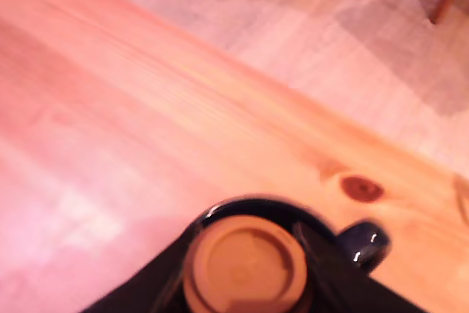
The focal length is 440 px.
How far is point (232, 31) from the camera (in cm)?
149.5
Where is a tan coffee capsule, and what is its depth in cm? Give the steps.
Pixel: (248, 294)
Edge pixels: (191, 309), (306, 267)
Span in the image = √((306 − 191)² + (309 − 267)²) = 122 px
Actual span ≈ 2.7 cm
Depth = focal length × actual span ÷ span in the image = 440 × 2.7 ÷ 122 = 9.7 cm
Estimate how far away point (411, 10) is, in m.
1.583
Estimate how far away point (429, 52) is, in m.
1.467
